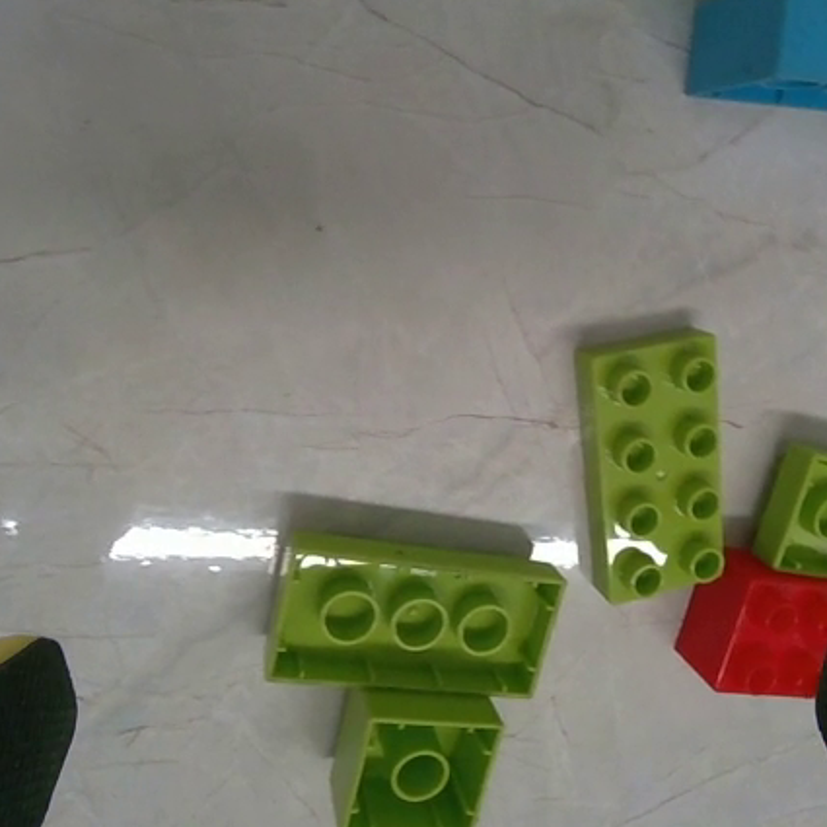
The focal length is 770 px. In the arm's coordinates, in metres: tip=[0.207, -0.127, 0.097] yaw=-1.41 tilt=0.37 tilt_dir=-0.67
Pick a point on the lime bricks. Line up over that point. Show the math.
Lime bricks: pixel (417, 613)
Spot straight below the gripper: (338, 470)
Offset right in the image ≈ 0.016 m
Offset up in the image ≈ -0.033 m
Image right, in the arm's axes = (cos(yaw), sin(yaw)) = (cos(-1.41), sin(-1.41)) = (0.160, -0.987)
Image up, in the arm's axes = (-sin(yaw), cos(yaw)) = (0.987, 0.160)
Move = offset right * image right + offset up * image up = 0.016 * (0.160, -0.987) + (-0.033) * (0.987, 0.160) = (-0.030, -0.021) m
New position = tip + move = (0.207, -0.127) + (-0.030, -0.021) = (0.177, -0.148) m
Length of the move = sqrt((-0.030)^2 + (-0.021)^2) = 0.037 m
Already lined up (within 0.02 m)? 0.037 >= 0.02, so no
